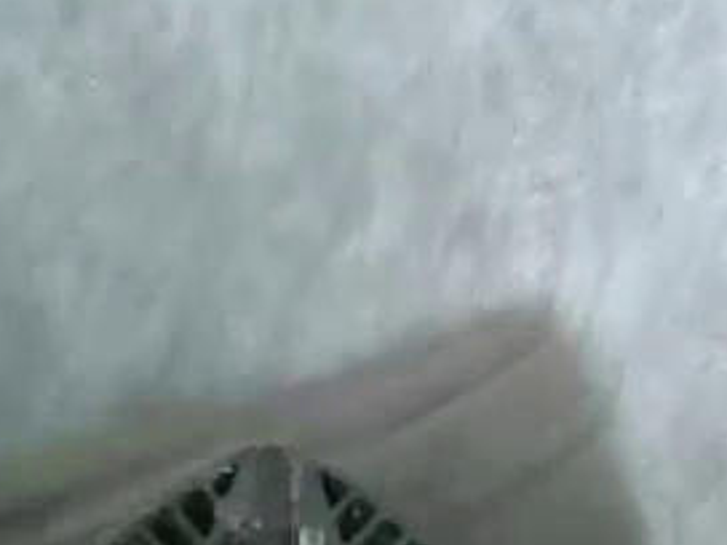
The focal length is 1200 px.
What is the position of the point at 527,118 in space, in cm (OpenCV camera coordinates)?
(3.1, -2.9, 22.7)

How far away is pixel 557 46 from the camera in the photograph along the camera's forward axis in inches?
9.05

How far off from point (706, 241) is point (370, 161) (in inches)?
2.71

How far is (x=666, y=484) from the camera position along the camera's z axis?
8.94 inches

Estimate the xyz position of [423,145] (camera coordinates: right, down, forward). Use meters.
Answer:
(0.011, -0.023, 0.221)

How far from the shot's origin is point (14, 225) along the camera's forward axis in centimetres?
20.1

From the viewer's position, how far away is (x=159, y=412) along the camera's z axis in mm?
204

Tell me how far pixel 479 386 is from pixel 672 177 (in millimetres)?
57

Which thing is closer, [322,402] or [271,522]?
[271,522]

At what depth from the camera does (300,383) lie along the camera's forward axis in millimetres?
211

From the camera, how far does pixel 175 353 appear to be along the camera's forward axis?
0.675 feet

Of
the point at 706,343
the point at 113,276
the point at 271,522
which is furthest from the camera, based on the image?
the point at 706,343

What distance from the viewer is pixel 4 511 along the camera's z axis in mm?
197

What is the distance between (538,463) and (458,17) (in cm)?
8.4

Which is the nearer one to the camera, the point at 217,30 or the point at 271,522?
the point at 271,522

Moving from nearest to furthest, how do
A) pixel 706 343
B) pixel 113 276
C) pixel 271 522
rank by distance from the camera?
pixel 271 522, pixel 113 276, pixel 706 343

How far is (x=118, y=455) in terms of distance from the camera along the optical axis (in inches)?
7.94

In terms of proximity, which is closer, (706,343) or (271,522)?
(271,522)

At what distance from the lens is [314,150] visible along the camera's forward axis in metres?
0.216

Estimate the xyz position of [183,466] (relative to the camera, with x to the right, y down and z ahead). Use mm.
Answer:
(-31, 33, 204)

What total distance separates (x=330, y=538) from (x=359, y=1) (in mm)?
126

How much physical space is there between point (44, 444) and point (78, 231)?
0.036m

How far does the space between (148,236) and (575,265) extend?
0.080 meters
